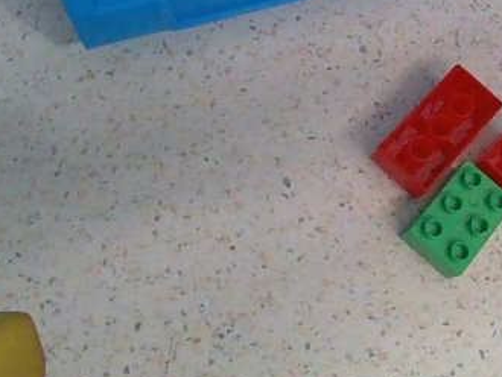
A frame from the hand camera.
Prompt: Robot, how far are your fingertips from the long red lego at (455, 111)?
Response: 218 mm

Prompt: How much approach distance remains between the fingertips and the green lego brick at (455, 225)?
Response: 162 mm

Prompt: What side-to-side motion aligns the claw with the green lego brick at (455, 225)?
Response: right 59 mm

